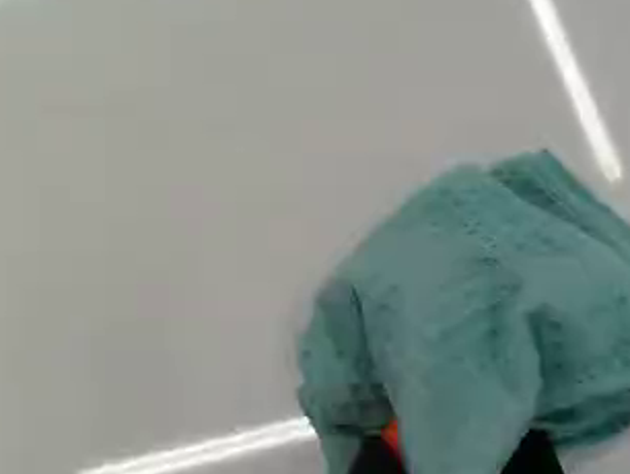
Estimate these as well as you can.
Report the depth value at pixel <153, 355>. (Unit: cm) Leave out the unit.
25.3

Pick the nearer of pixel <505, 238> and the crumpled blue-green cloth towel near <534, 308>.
crumpled blue-green cloth towel near <534, 308>

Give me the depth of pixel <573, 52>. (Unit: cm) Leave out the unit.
28.0

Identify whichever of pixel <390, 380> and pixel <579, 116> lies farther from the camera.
pixel <579, 116>

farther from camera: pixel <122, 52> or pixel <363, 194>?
pixel <122, 52>

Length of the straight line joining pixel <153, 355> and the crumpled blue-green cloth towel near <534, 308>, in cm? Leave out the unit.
18.4

